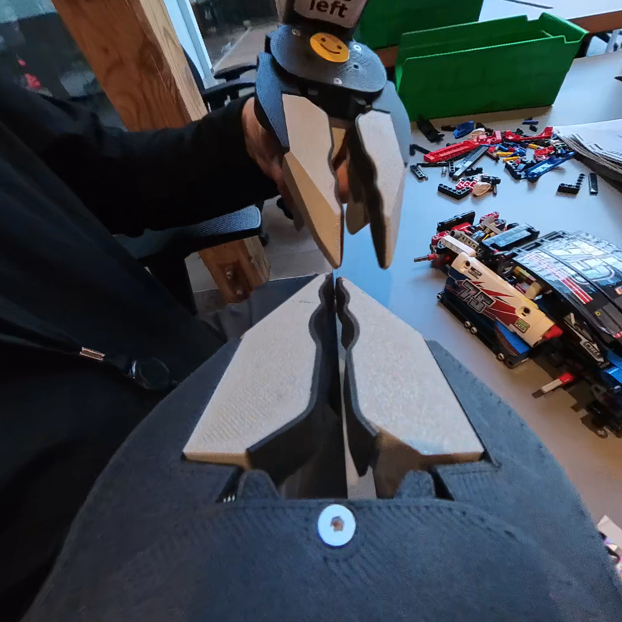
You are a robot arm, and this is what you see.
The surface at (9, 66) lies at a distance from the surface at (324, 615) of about 4587 mm.
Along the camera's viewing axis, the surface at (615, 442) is 196 mm out.
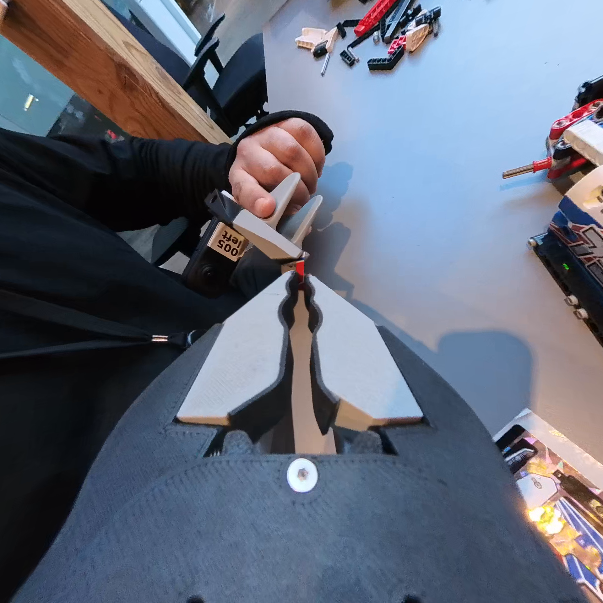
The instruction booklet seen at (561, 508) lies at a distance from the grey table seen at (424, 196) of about 211 mm.
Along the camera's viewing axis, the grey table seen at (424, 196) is 215 mm out.
